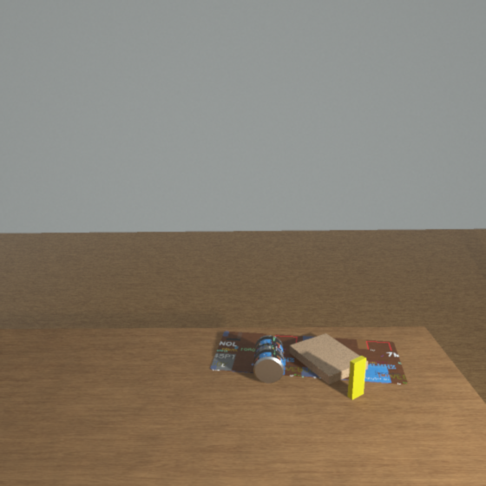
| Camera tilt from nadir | 72 deg |
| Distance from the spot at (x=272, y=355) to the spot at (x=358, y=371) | 8.0 inches |
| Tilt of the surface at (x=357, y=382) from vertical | 0 deg |
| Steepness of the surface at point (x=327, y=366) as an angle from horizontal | 0 deg |
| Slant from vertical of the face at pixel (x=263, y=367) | 0 deg |
